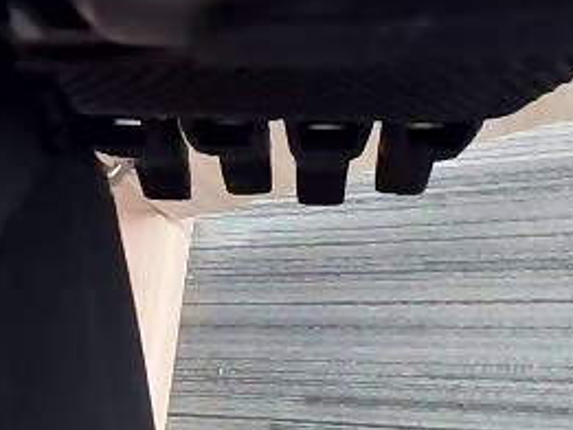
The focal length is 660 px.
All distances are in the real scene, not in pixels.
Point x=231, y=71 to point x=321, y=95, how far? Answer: approx 1.3 cm
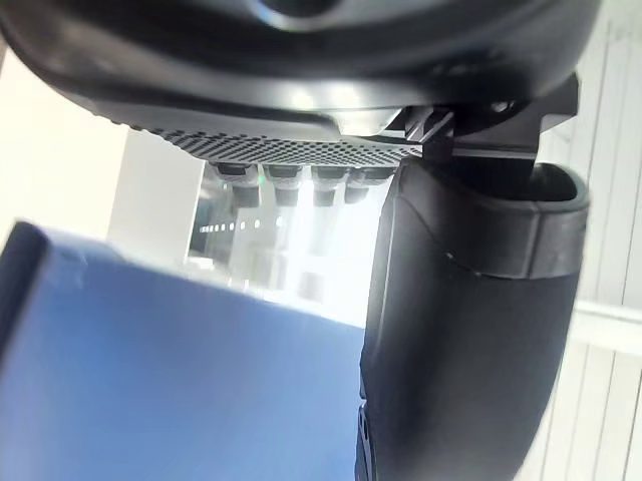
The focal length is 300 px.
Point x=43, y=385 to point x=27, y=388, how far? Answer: approx 0.4 cm
